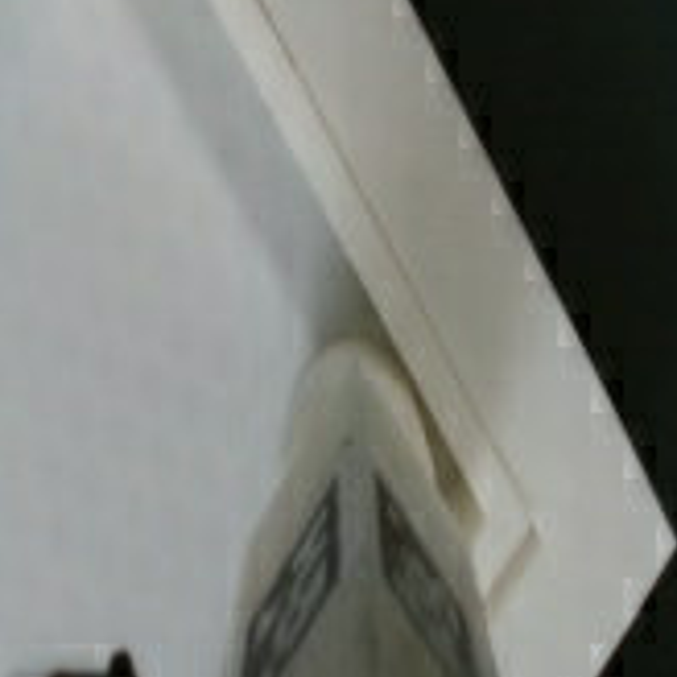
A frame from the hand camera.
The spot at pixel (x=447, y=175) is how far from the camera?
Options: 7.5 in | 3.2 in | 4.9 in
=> 4.9 in
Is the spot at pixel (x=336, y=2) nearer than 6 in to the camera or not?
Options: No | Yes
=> Yes
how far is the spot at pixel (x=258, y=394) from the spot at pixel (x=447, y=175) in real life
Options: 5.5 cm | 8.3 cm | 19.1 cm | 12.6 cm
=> 5.5 cm
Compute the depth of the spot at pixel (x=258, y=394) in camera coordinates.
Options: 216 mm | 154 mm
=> 154 mm
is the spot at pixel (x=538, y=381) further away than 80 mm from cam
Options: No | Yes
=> Yes
